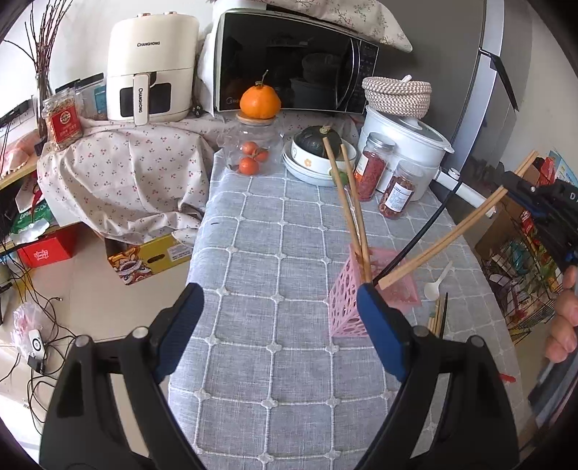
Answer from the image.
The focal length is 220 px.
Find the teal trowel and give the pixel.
Not in frame.

Point to a pink basket.
[347, 289]

Quick one: depth of point [103, 324] (mm)? Leave out the unit.
443

Find a wooden chopstick and give the pixel.
[357, 209]

